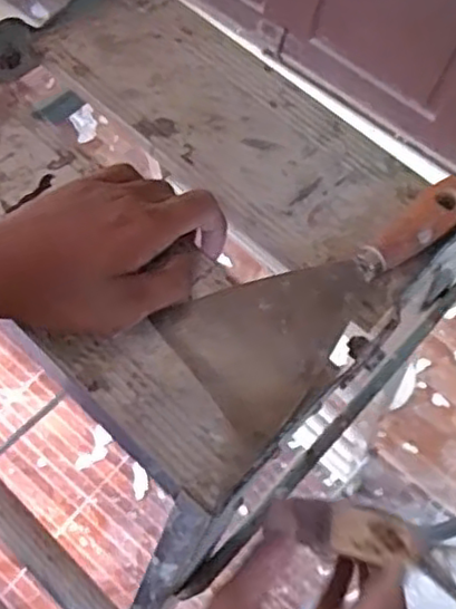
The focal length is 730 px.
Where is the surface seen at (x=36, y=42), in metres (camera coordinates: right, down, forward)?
(-0.126, -0.172, 0.469)

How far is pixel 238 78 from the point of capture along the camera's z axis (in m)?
0.482

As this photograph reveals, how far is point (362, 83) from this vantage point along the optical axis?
2.486 m

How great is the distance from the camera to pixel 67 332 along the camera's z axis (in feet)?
1.232

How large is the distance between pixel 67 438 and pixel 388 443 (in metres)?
1.012

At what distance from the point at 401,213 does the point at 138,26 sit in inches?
8.64

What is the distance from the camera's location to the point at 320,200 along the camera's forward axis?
44.6 centimetres

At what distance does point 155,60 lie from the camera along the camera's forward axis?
1.581 ft

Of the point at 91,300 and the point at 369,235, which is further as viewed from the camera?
the point at 369,235

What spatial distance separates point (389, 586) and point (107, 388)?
0.553 feet

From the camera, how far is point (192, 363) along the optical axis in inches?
15.51

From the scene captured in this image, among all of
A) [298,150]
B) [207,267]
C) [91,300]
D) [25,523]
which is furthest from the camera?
[25,523]

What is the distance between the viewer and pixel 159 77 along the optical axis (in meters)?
0.476

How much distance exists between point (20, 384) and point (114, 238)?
204.2 centimetres

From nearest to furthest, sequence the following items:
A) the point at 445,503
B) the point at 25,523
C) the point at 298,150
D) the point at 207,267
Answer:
the point at 207,267 < the point at 298,150 < the point at 25,523 < the point at 445,503

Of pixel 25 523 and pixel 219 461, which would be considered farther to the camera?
pixel 25 523

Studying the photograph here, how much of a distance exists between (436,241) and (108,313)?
19.1 cm

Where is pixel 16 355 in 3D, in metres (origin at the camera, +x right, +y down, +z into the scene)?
(-0.680, 0.163, 2.316)

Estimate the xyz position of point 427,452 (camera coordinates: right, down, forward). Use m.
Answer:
(0.621, 0.461, 2.362)

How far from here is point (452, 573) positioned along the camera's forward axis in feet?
7.346

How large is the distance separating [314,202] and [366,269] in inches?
2.23

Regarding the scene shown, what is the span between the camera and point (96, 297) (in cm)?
36.5

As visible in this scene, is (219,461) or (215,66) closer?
(219,461)
